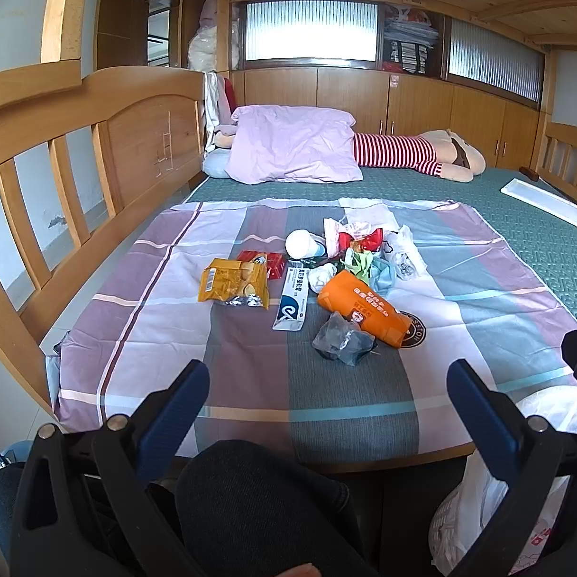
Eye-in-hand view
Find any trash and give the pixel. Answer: x=334, y=284
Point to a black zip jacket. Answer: I don't see a black zip jacket.
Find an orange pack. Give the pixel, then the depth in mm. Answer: x=362, y=307, 412mm
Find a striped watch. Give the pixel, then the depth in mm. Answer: This image doesn't seem to have a striped watch in it.
